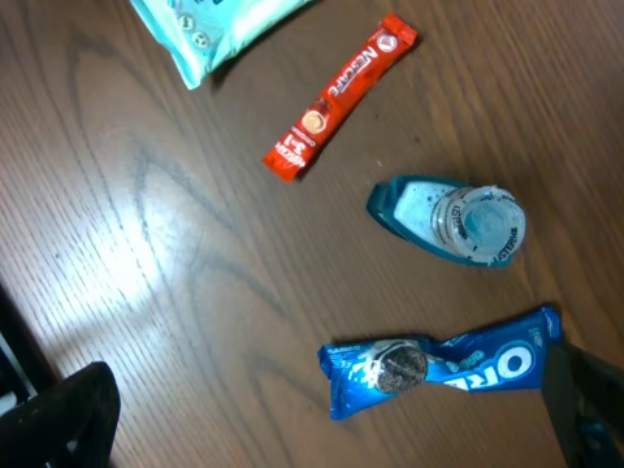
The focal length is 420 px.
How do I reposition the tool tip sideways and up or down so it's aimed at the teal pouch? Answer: 8.3 centimeters to the left; 7.8 centimeters up
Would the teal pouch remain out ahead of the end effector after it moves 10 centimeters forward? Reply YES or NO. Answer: YES
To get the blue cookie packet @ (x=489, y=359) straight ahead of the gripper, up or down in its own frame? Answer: down
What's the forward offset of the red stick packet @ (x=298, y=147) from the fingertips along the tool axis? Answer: 25.4 centimeters
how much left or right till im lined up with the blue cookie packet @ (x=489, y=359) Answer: 12.7 centimeters to the right
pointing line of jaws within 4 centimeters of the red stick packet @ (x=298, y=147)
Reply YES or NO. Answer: YES
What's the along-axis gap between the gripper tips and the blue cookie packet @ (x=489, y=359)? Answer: 17.3 centimeters
